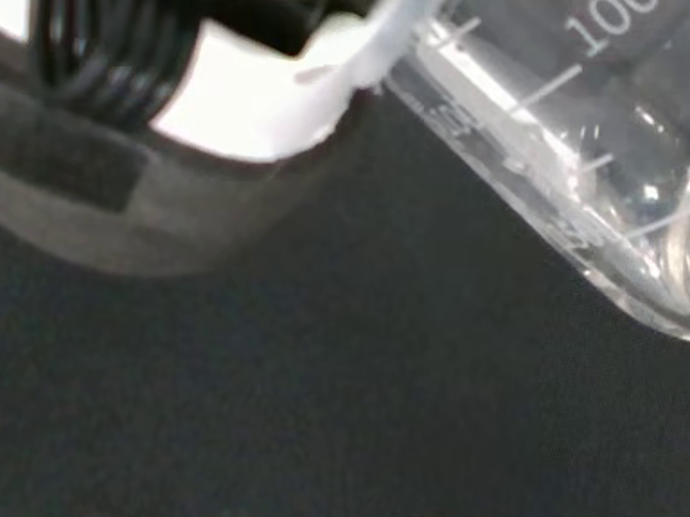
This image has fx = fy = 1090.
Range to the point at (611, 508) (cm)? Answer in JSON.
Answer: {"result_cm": 23.2}
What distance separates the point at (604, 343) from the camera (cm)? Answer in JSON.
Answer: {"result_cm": 24.0}
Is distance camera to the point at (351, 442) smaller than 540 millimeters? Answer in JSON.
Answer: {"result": true}
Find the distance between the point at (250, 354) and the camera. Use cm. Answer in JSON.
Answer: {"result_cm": 23.4}
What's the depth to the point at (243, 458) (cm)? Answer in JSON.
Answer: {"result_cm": 22.9}
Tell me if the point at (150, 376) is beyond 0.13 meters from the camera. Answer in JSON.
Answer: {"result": true}
